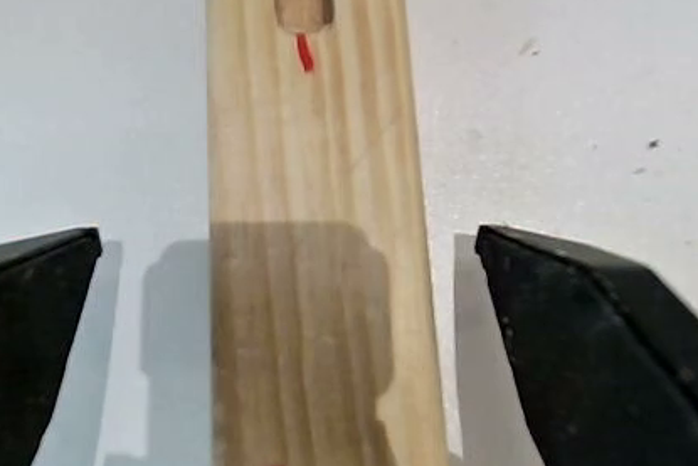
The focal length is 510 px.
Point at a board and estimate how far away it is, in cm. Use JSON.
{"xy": [330, 463], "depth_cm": 8.5}
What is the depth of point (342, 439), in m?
0.09
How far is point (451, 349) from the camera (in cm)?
11.0
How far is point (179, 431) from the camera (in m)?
0.12
